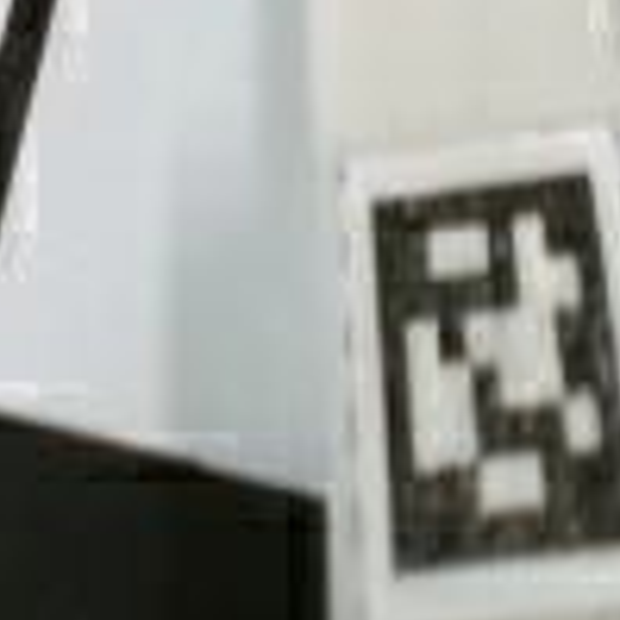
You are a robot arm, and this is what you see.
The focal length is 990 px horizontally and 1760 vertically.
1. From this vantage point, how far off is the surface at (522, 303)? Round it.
0.08 meters or so.
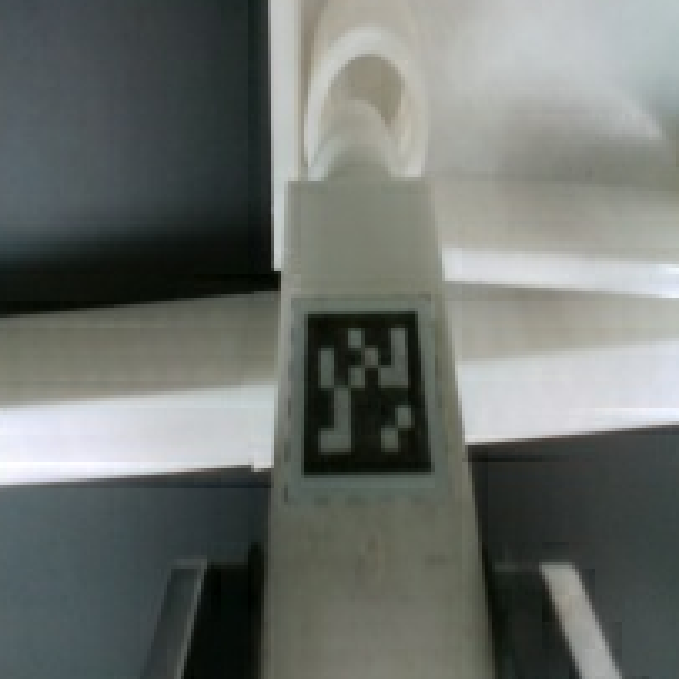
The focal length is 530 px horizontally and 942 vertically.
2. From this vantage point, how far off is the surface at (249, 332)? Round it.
0.18 meters or so.
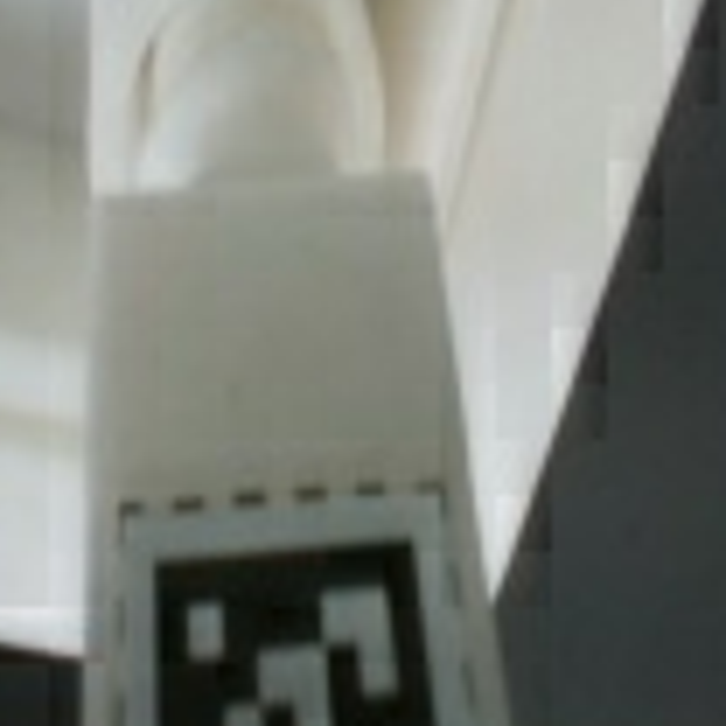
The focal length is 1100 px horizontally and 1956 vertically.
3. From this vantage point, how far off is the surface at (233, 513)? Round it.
0.08 meters or so.
